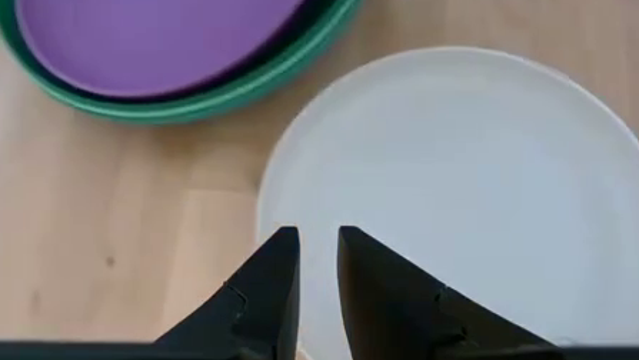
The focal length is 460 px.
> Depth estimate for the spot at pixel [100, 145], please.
Approx. 287 mm.
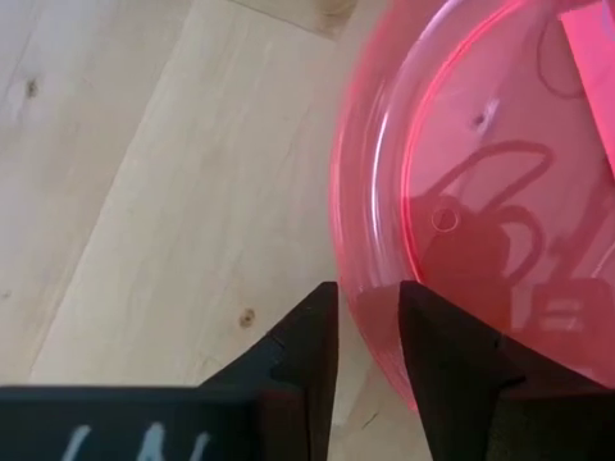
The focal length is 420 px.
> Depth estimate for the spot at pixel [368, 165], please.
Approx. 117 mm.
